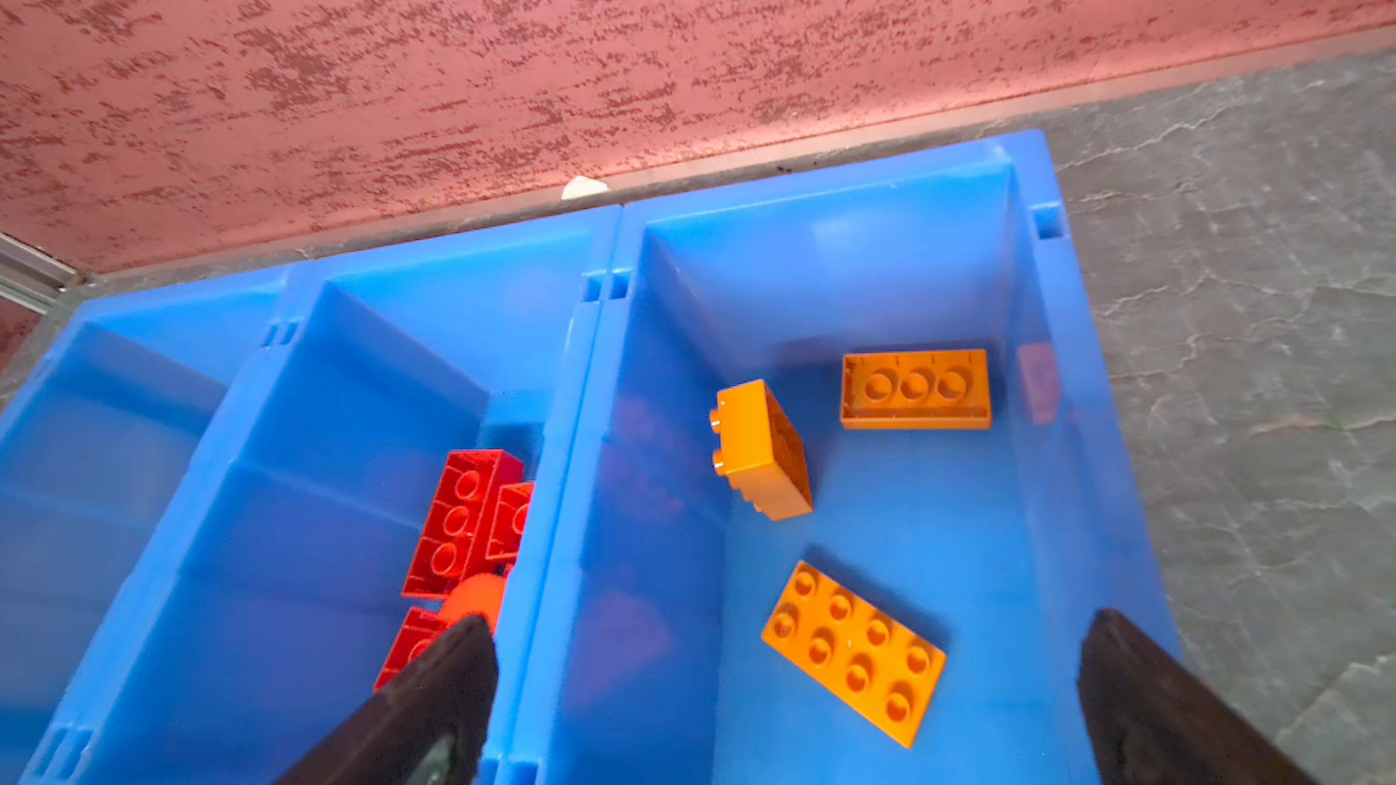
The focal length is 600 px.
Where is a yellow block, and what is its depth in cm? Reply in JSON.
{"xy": [762, 458], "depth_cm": 21.4}
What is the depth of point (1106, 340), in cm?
26.9
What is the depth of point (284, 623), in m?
0.23
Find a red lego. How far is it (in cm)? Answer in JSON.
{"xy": [460, 532], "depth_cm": 27.7}
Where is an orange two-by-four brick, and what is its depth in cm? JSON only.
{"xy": [838, 640], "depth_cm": 22.4}
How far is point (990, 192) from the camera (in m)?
0.20
